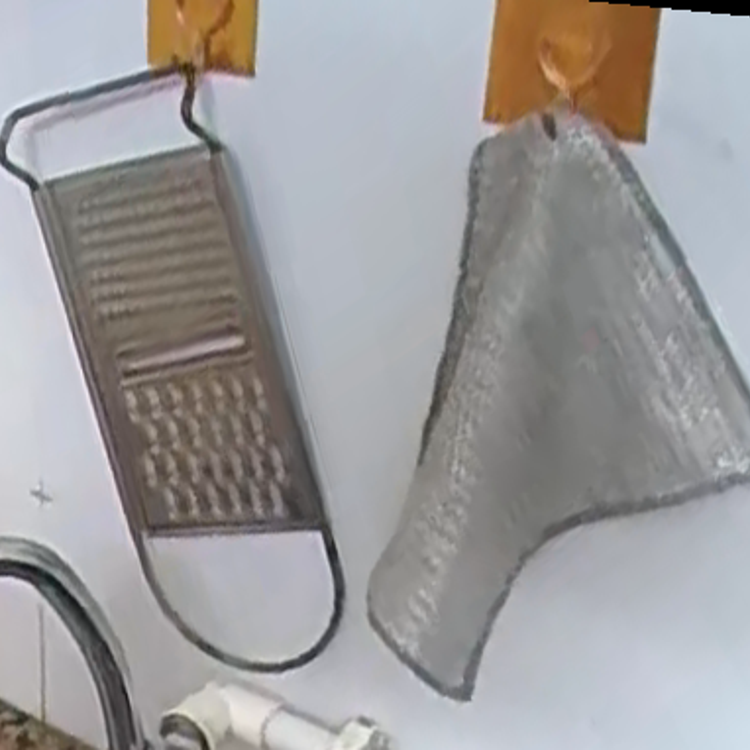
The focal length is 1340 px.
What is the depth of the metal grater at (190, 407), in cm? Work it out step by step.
Edges: (87, 85), (294, 668)
Actual span: about 28.4 cm
Span in pixels = sqrt((294 - 87)^2 + (668 - 85)^2) = 619 px
Depth = focal length * actual span / span in pixels = 1340 * 28.4 / 619 = 61.5 cm
